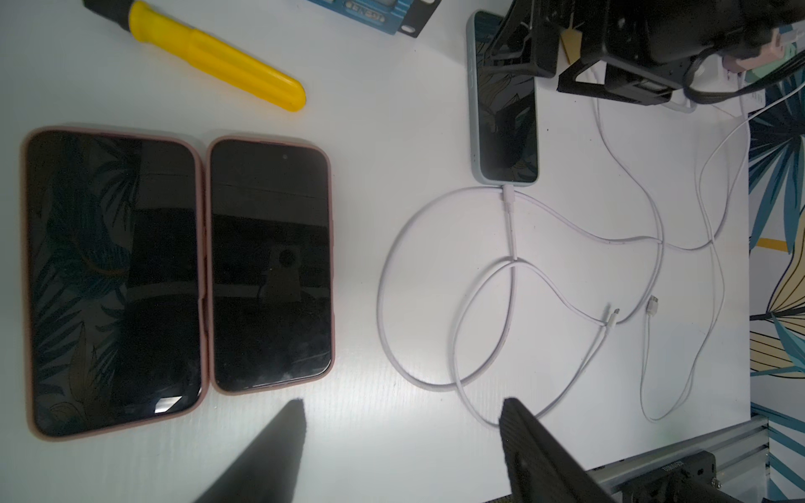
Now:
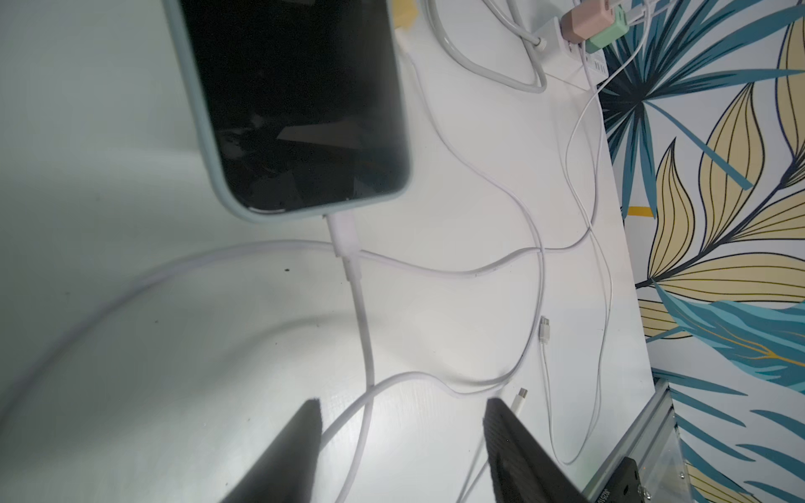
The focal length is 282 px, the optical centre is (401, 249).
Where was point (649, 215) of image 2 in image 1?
[783, 250]
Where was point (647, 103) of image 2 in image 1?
[803, 138]
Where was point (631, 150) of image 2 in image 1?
[776, 182]
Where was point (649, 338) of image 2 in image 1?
[755, 372]
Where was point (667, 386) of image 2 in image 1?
[765, 423]
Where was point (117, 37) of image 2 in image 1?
[458, 54]
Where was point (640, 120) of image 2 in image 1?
[794, 154]
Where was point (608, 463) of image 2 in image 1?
[686, 445]
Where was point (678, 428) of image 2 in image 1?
[770, 467]
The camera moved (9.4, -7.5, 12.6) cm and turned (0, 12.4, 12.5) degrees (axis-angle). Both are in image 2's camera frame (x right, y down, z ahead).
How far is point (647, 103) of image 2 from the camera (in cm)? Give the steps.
In image 1: (803, 138)
Lens distortion: small, but non-square pixels can throw off triangulation
Depth by eye: about 48.0 cm
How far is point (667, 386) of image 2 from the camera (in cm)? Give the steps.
In image 1: (765, 423)
Lens distortion: small, but non-square pixels can throw off triangulation
Depth by eye: about 49.9 cm
